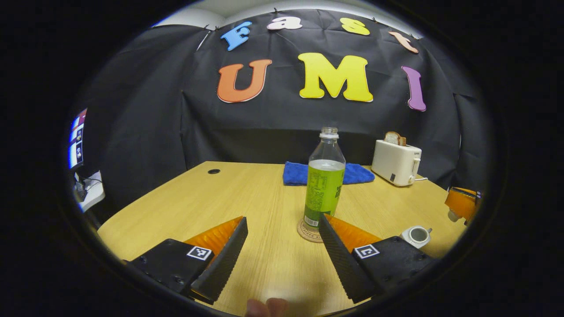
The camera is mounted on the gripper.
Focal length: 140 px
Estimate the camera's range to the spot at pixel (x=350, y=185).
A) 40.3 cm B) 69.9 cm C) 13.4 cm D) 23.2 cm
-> A) 40.3 cm
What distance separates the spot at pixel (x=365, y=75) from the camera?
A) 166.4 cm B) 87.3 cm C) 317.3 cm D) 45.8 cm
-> D) 45.8 cm
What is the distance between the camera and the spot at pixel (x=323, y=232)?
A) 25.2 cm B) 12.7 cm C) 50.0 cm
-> B) 12.7 cm
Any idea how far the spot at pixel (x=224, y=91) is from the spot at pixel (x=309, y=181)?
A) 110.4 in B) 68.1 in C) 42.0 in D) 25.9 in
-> D) 25.9 in
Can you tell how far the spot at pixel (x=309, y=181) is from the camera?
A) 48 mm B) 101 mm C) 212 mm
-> C) 212 mm
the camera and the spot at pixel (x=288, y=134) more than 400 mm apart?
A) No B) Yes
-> B) Yes
